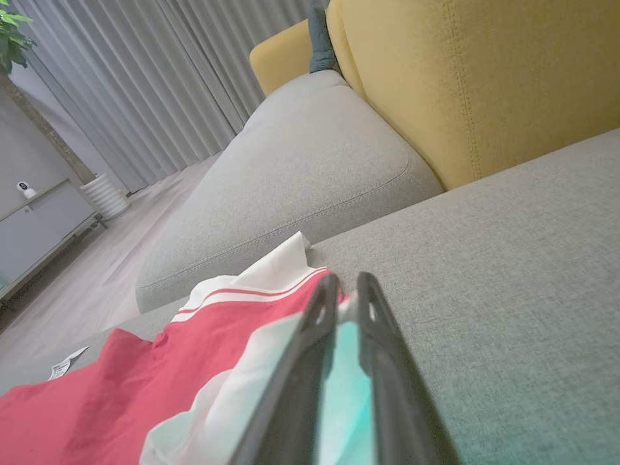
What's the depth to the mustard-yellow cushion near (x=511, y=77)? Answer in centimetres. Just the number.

32.9

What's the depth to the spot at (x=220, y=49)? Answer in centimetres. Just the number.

324.5

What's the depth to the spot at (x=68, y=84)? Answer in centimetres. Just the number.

332.8

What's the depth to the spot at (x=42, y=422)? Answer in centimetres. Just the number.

23.1

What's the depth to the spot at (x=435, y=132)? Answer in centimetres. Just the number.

44.8

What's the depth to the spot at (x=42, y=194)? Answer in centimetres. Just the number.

255.8

